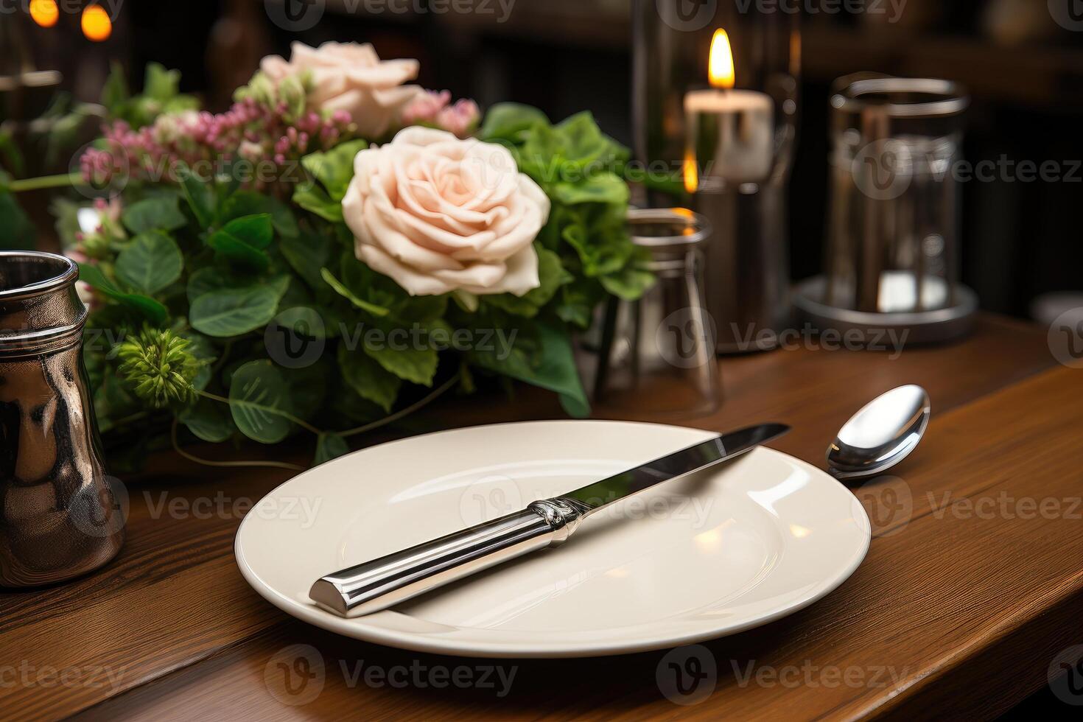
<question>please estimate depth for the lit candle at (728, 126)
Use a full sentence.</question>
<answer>From where the picture was taken, the lit candle at (728, 126) is about 88.2 cm away.</answer>
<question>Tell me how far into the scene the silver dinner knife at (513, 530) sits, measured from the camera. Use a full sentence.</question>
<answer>The silver dinner knife at (513, 530) lies at roughly 61.7 cm from the camera.</answer>
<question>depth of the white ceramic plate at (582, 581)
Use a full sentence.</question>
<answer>From the lens, the white ceramic plate at (582, 581) is about 61.5 cm away.</answer>
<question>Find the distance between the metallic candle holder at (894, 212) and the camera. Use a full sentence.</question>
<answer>The metallic candle holder at (894, 212) sits 90.1 cm from the camera.</answer>
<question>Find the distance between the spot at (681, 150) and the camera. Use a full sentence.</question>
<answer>The scene depth at the spot at (681, 150) is 90.0 cm.</answer>
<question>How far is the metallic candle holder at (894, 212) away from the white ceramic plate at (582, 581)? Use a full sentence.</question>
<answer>The metallic candle holder at (894, 212) and the white ceramic plate at (582, 581) sit about 37.6 cm from each other.</answer>
